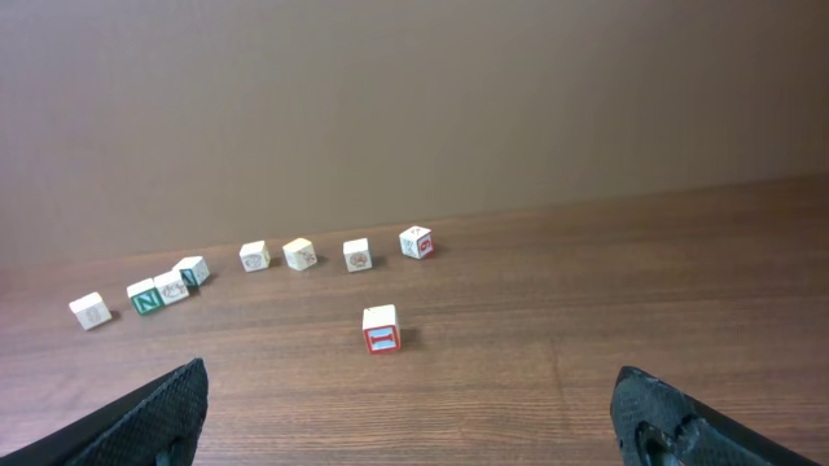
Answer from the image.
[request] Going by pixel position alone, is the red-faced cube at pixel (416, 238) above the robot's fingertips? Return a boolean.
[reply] True.
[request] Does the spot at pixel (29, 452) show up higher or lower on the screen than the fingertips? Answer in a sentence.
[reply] In the camera image, the spot at pixel (29, 452) appears lower than the fingertips.
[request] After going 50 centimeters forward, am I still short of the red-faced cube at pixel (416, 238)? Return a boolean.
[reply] false
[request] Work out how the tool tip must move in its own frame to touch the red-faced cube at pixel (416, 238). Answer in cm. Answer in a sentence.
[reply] The hand-frame displacement from the fingertips to the red-faced cube at pixel (416, 238) is 0.5 centimeters right, 15.1 centimeters down and 39.6 centimeters forward.
